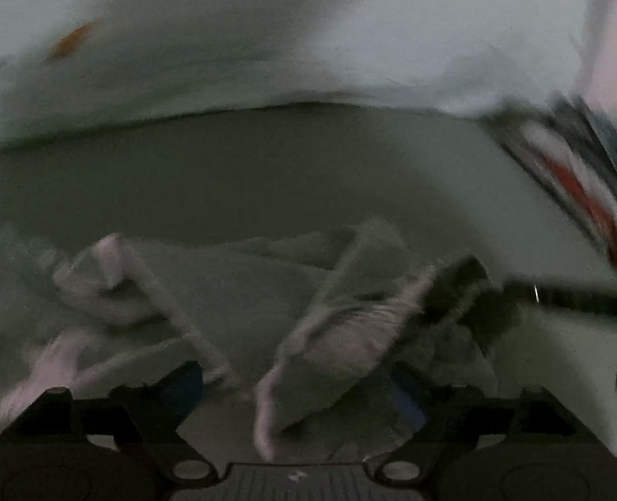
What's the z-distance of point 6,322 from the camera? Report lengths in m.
0.217 m

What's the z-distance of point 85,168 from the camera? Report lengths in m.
0.340 m

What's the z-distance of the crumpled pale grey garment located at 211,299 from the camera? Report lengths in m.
0.255 m

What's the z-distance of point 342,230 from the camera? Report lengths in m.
0.314 m

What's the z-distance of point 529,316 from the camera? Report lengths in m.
0.286 m

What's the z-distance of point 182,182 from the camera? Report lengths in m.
0.334 m

